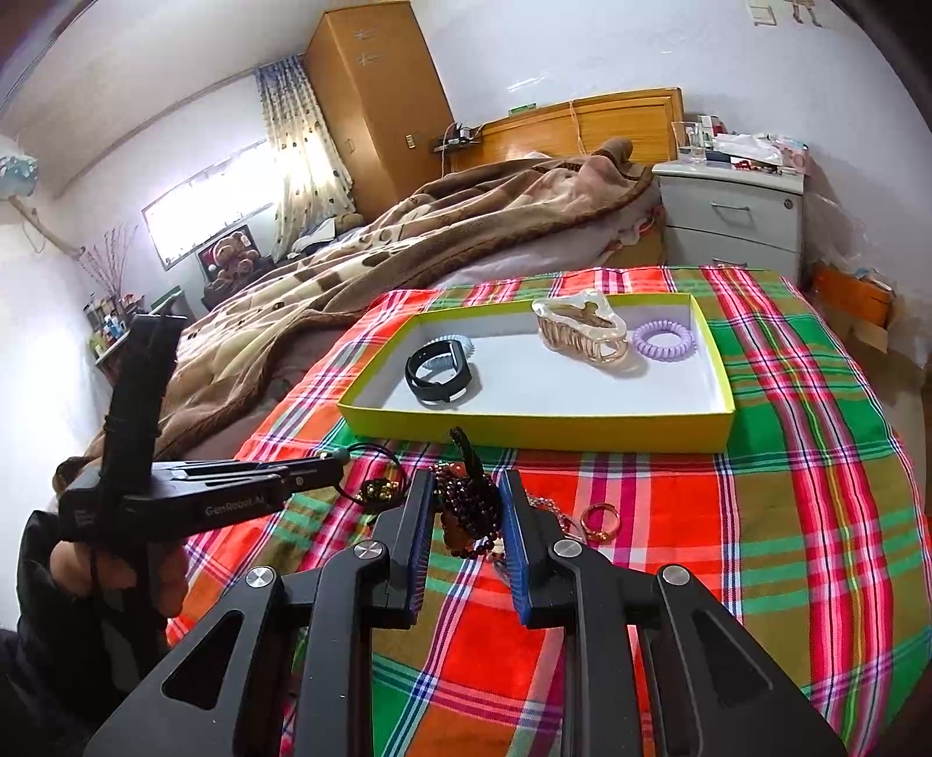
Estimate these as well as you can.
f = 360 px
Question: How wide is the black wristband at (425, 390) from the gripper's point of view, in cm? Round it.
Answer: 5 centimeters

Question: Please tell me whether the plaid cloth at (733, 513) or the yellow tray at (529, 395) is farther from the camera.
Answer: the yellow tray

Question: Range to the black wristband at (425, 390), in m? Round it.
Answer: 0.28 meters

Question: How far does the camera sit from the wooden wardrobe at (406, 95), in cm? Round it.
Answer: 157 centimeters

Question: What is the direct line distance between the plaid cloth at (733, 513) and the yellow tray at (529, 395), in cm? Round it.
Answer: 17 centimeters

